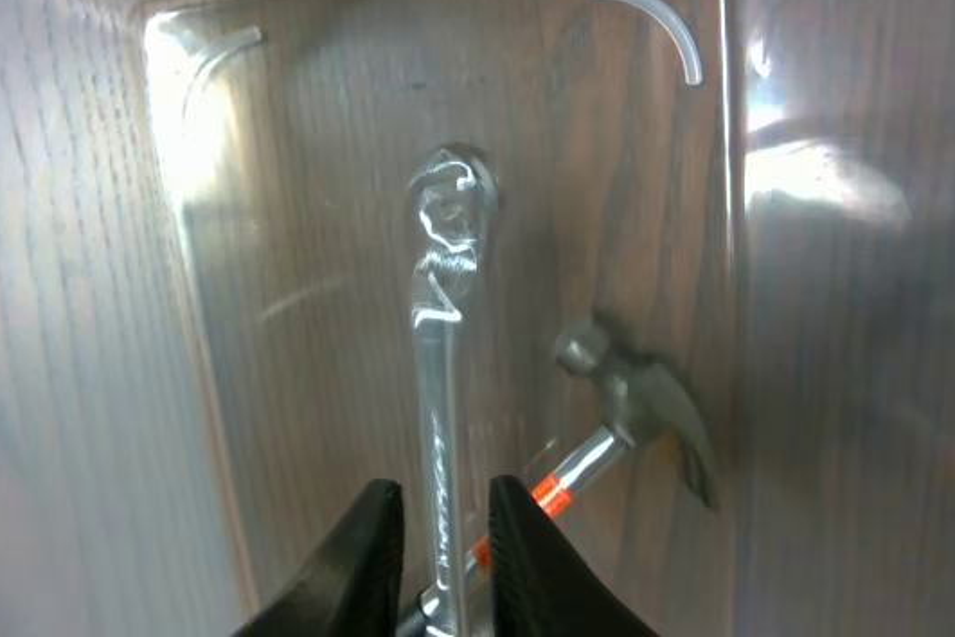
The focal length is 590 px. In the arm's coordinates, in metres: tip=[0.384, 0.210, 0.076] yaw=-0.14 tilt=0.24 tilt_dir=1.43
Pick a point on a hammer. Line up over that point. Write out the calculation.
Hammer: at (646, 403)
Going straight down, the gripper lands at: (436, 370)
Offset right in the image ≈ 0.065 m
Offset up in the image ≈ -0.010 m
Image right, in the arm's axes = (cos(yaw), sin(yaw)) = (cos(-0.14), sin(-0.14)) = (0.990, -0.140)
Image up, in the arm's axes = (-sin(yaw), cos(yaw)) = (0.140, 0.990)
Move = offset right × image right + offset up × image up = 0.065 × (0.990, -0.140) + (-0.010) × (0.140, 0.990) = (0.063, -0.019) m
Target = tip + move = (0.384, 0.210) + (0.063, -0.019) = (0.447, 0.191) m
Distance to move = √(0.063² + (-0.019)²) = 0.066 m
Lined up before the move (within 0.02 m)? 0.066 ≥ 0.02, so no
